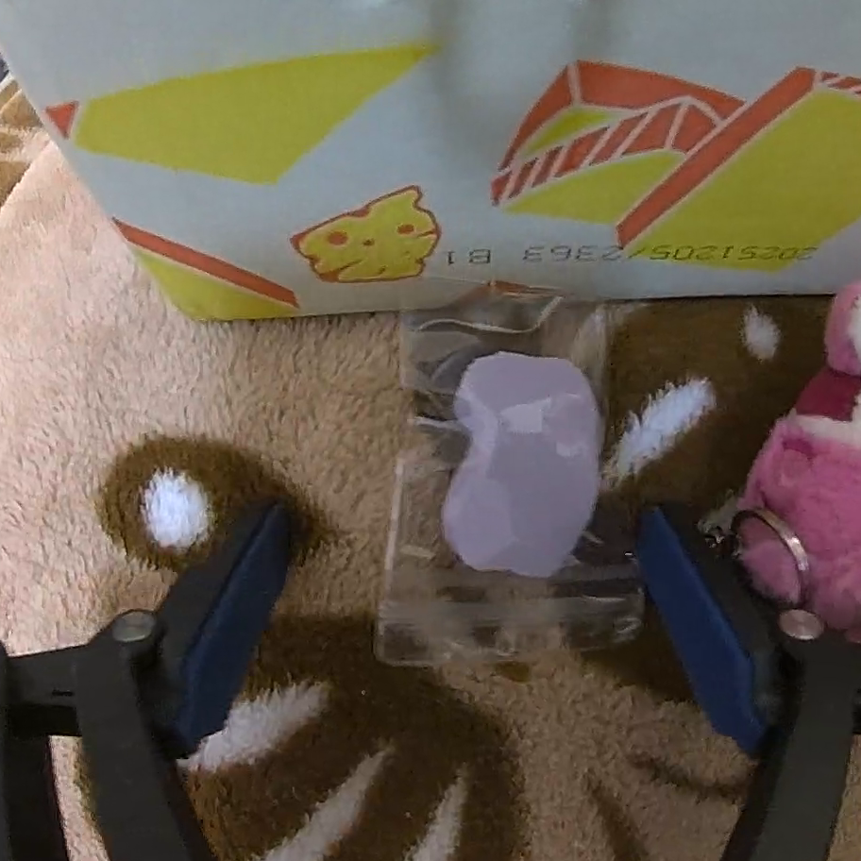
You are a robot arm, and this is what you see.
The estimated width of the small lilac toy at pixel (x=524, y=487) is 2.5 centimetres.
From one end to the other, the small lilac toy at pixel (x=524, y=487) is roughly 4.1 centimetres.
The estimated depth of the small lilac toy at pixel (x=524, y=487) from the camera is 10.3 centimetres.
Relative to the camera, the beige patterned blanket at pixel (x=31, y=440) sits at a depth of 12.4 centimetres.
